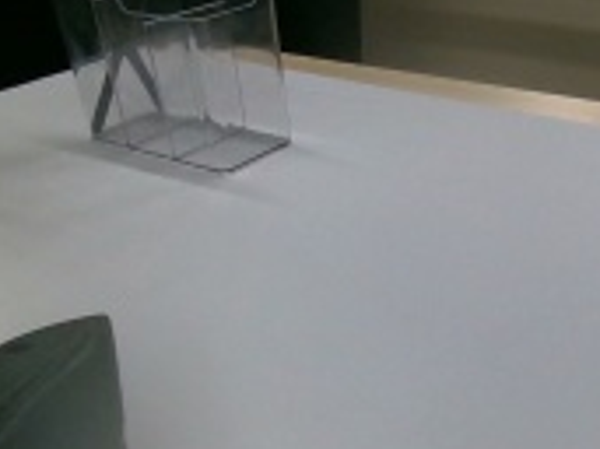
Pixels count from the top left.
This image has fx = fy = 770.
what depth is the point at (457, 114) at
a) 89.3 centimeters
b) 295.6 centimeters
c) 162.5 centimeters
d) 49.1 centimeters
d)
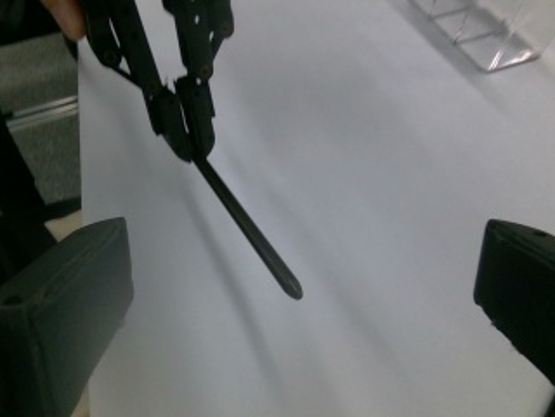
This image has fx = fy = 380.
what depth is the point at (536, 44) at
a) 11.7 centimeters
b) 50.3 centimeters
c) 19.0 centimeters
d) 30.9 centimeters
d)
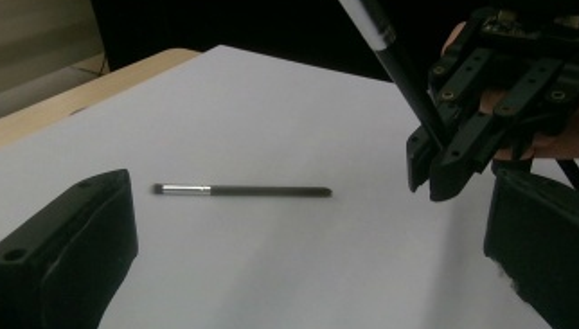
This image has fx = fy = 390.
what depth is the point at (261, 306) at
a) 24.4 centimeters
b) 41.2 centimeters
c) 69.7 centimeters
a)
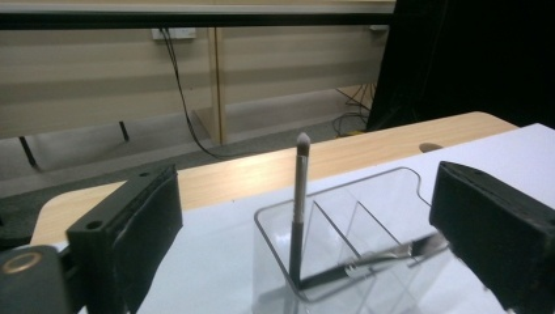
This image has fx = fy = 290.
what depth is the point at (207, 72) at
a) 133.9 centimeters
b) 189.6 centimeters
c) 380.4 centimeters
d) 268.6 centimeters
a)
